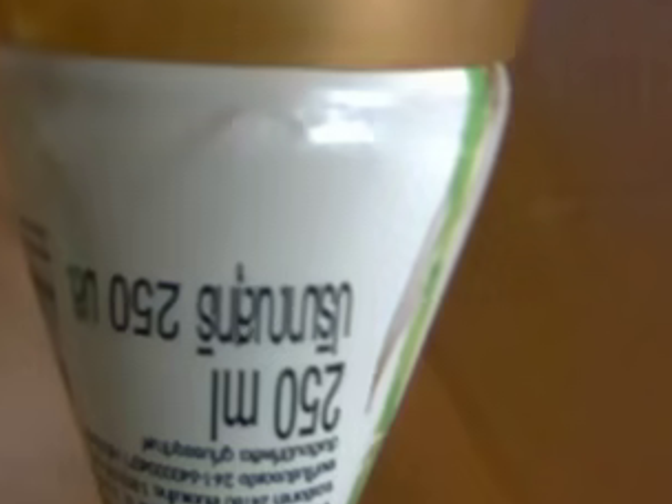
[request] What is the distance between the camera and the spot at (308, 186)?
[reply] 50 mm
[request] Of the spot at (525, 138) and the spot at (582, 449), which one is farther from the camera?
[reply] the spot at (582, 449)
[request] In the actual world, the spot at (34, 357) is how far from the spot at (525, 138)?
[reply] 242 mm
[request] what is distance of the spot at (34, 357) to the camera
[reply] 291 mm
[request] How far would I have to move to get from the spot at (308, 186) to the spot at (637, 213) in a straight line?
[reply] 318 mm
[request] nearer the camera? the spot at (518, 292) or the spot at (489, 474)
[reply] the spot at (518, 292)
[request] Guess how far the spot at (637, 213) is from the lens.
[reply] 339 mm
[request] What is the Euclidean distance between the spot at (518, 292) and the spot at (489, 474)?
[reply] 136 mm
